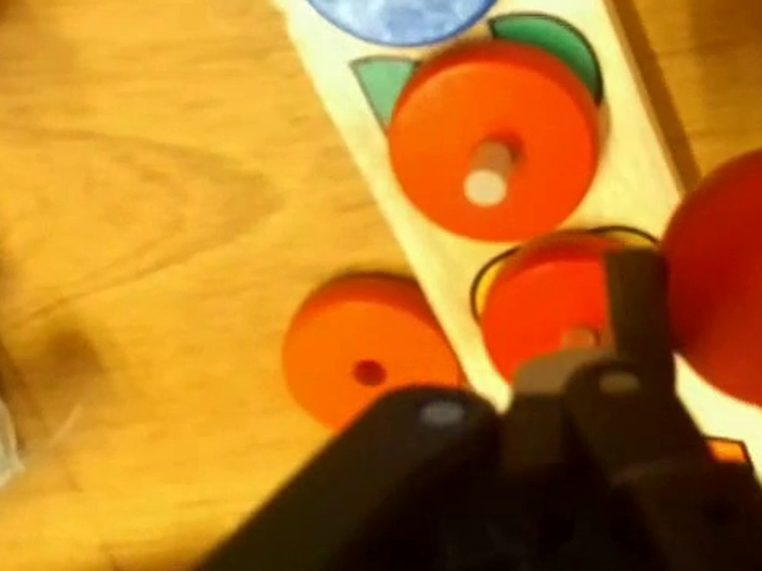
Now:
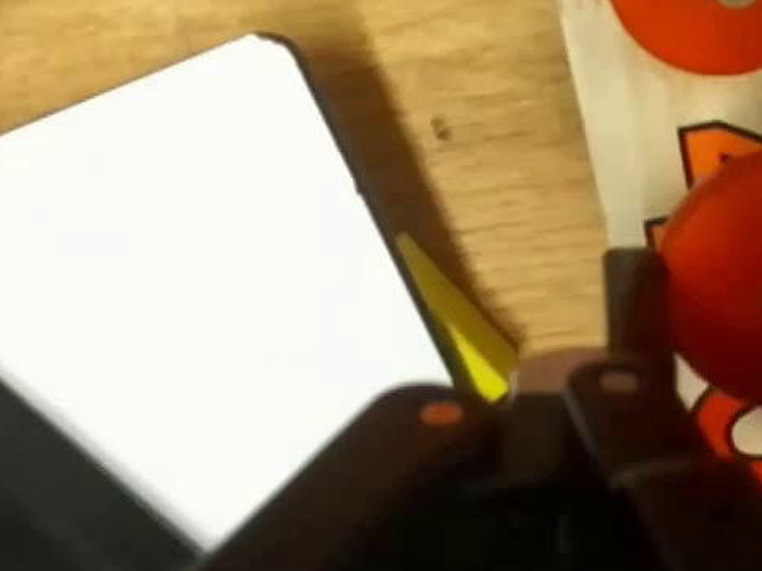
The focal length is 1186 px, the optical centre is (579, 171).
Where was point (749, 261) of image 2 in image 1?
moved
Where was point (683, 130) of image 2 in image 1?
out of view
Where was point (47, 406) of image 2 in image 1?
out of view
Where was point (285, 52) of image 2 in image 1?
out of view
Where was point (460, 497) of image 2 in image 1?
on the gripper
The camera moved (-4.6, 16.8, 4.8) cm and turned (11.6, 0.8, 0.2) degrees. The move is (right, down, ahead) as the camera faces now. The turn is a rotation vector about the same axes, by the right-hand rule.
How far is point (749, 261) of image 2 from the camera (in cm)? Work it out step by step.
Match in image 1: it moved, so can't triangulate
Depth by eye ≈ 15.4 cm
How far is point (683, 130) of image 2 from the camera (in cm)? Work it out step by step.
Match in image 1: out of view, so can't triangulate
Depth by eye ≈ 20.6 cm
